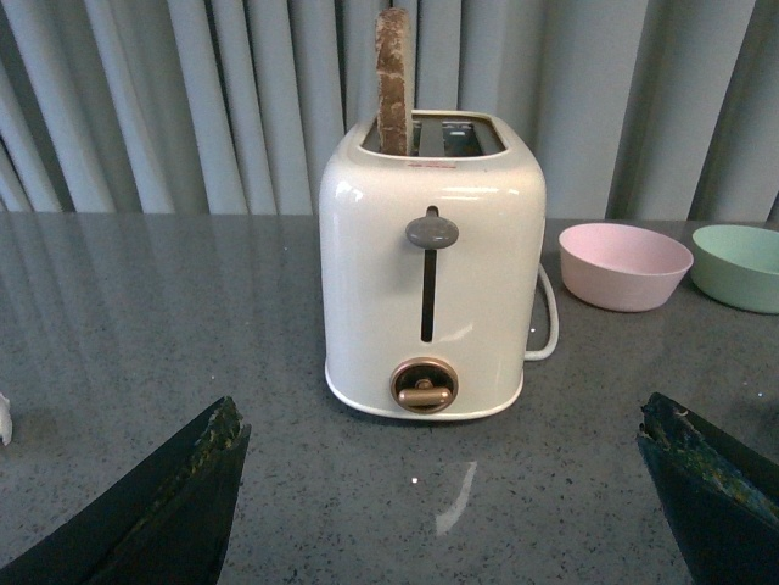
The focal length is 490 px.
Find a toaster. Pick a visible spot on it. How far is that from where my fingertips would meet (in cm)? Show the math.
Where the fingertips would meet: at (431, 402), depth ≈ 10.2 cm
Toaster: at (431, 234), depth ≈ 21.3 cm
Ahead = object depth − fingertip depth = 21.3 − 10.2 = 11.1 cm
Right of the fingertips ≈ 1.0 cm
Down from the fingertips ≈ -5.0 cm
Total distance = √(ahead² + right² + down²) = √(11.1² + 1.0² + (-5.0)²) = 12.2 cm
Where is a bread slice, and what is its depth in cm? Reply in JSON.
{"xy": [393, 27], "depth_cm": 28.1}
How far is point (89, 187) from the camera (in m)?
0.65
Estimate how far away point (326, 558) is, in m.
0.23
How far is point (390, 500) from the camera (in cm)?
26.2
